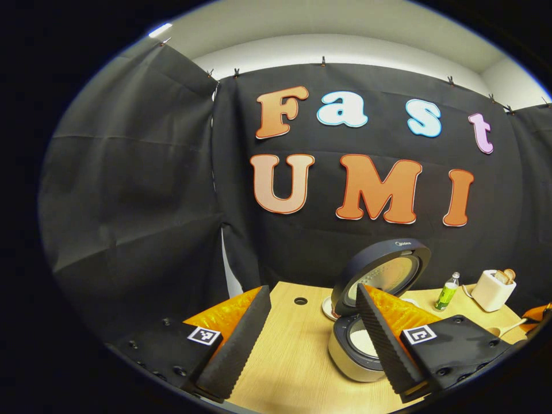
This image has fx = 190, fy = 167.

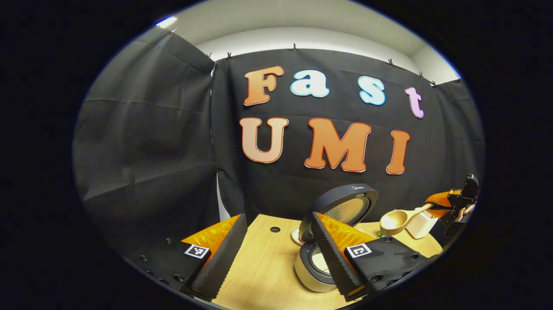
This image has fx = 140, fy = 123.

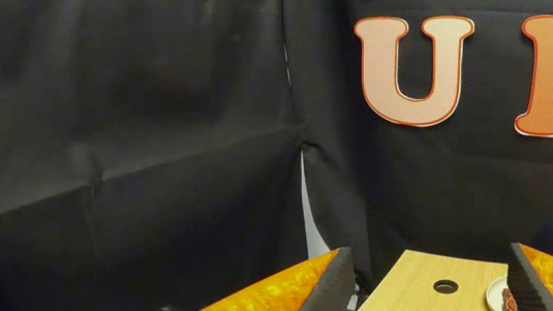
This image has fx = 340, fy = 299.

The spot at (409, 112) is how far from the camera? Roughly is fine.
81 cm
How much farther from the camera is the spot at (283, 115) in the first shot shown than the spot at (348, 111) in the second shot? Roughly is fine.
14 cm
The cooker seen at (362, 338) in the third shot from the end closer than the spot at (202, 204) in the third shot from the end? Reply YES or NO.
YES
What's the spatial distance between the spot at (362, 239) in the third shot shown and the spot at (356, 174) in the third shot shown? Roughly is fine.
30 cm
